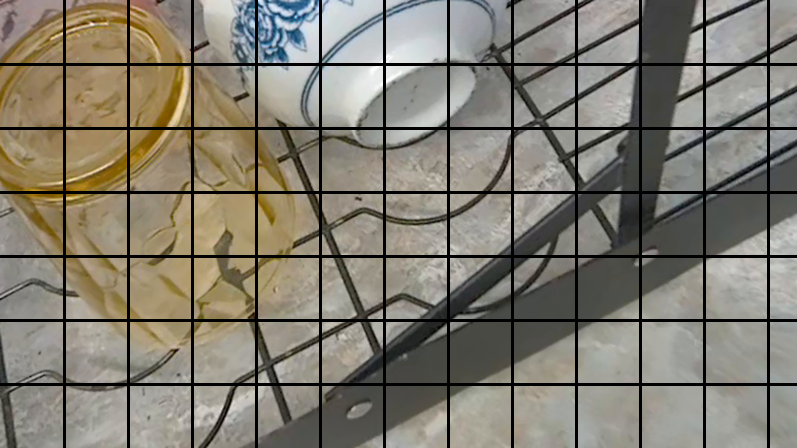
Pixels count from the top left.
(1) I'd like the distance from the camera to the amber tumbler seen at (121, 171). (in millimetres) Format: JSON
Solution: {"value_mm": 226}
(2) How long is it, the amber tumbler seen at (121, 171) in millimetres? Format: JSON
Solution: {"value_mm": 116}
